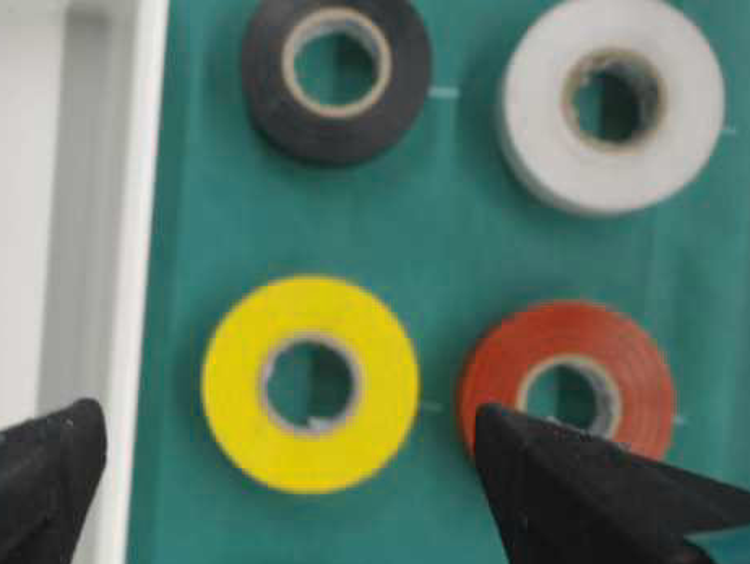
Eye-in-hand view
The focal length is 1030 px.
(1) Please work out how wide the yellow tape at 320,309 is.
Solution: around 7.5 cm
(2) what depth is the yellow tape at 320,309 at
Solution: around 36.0 cm
